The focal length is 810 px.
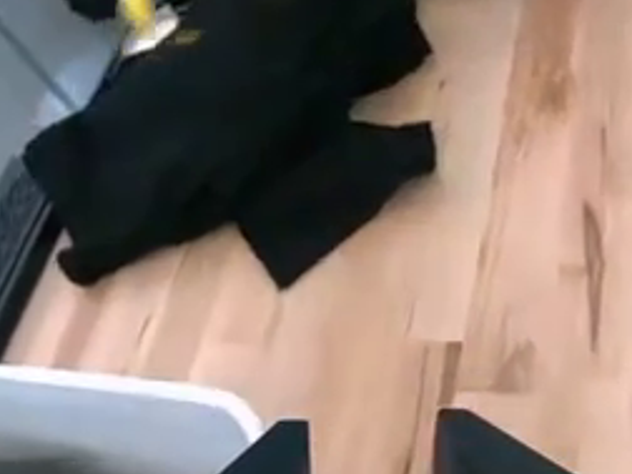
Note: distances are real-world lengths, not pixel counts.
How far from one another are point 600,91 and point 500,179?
0.280 ft

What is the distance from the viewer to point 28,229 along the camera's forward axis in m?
0.676

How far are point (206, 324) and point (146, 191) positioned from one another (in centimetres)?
11.1

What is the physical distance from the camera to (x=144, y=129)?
61.2 centimetres

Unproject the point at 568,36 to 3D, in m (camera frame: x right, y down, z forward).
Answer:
(0.170, -0.134, 0.565)

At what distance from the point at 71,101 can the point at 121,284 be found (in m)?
1.758

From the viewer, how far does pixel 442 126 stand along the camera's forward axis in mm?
564

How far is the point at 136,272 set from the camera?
607 millimetres

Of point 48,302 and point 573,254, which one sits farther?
point 48,302

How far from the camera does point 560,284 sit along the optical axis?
0.450m

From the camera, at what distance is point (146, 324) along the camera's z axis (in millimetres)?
569

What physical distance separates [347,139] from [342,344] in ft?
0.482

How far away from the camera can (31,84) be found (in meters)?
2.459

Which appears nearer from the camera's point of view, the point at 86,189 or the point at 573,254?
the point at 573,254

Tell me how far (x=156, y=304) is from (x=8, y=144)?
1916mm

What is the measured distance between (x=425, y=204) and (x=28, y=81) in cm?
220.7

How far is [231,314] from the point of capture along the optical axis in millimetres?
541

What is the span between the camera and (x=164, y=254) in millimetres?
606

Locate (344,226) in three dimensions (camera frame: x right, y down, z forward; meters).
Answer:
(0.019, -0.006, 0.539)

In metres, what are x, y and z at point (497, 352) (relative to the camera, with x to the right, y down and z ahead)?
(0.099, 0.063, 0.441)
